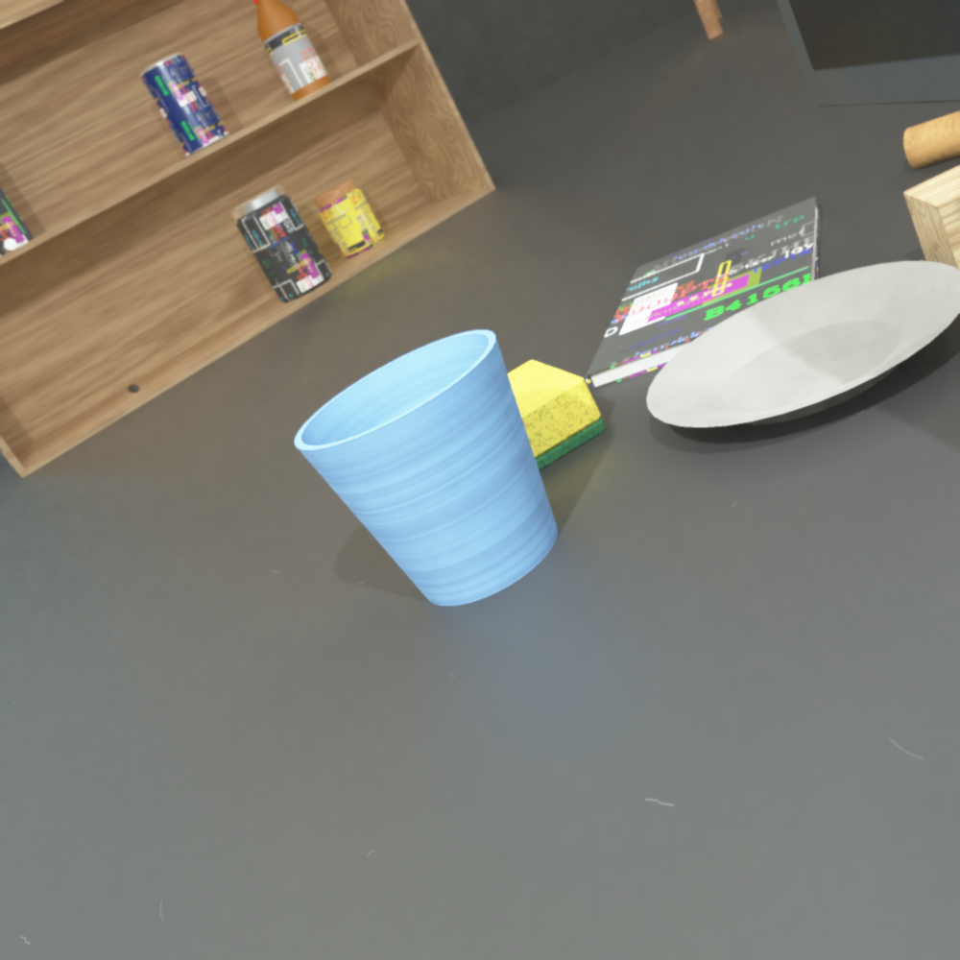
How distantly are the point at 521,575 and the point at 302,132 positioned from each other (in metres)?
1.385

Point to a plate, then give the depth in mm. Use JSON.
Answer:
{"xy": [807, 347], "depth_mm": 469}

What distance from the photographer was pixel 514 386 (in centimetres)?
53.6

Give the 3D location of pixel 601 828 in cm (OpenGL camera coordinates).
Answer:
(3.2, -9.1, -27.0)

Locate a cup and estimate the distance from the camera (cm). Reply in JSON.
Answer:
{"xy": [439, 468], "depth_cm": 38.4}

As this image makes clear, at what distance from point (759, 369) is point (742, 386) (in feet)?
0.050

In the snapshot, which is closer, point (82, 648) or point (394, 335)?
point (82, 648)

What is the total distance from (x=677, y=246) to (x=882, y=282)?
299 millimetres

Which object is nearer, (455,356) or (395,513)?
(395,513)

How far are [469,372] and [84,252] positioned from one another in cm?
128.8

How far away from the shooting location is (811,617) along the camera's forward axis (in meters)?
0.304

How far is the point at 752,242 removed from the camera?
635 mm

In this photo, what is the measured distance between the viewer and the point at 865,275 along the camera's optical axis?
48.0 centimetres

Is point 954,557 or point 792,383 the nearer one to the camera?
point 954,557

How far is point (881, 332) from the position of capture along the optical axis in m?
0.445

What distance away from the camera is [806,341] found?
47.5 cm

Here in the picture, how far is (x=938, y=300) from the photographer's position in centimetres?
42.3

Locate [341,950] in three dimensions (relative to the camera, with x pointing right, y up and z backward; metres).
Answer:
(-0.037, -0.126, -0.276)

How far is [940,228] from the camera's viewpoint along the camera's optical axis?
44.6cm
